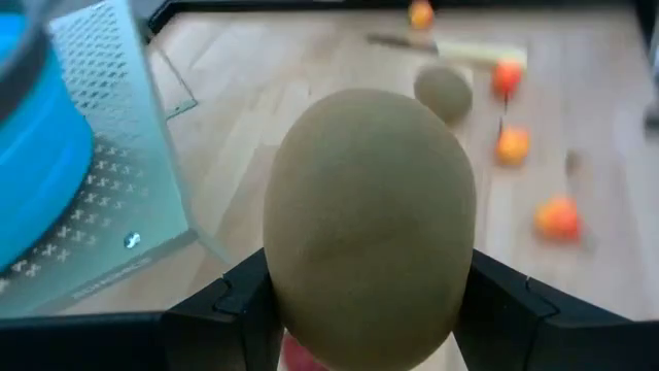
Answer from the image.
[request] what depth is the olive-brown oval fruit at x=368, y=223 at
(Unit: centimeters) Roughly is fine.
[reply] 7
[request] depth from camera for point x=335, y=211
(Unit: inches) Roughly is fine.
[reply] 3
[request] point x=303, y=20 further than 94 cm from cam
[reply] no
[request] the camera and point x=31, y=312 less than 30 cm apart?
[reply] yes
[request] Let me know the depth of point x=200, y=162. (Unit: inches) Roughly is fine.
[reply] 16
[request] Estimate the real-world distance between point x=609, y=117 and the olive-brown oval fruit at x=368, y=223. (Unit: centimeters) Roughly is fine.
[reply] 41
